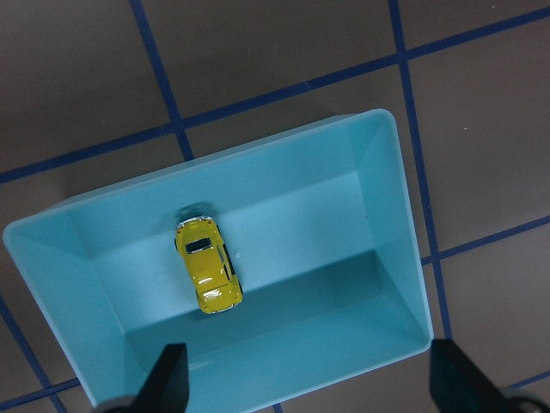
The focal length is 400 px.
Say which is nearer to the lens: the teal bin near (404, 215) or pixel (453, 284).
the teal bin near (404, 215)
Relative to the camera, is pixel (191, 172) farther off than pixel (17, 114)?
nope
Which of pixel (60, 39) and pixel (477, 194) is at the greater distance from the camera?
pixel (477, 194)
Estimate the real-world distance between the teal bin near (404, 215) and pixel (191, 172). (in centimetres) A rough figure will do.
about 19 centimeters
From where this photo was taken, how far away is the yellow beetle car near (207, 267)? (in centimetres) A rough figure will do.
about 40 centimeters
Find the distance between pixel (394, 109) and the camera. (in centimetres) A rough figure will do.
about 43 centimeters
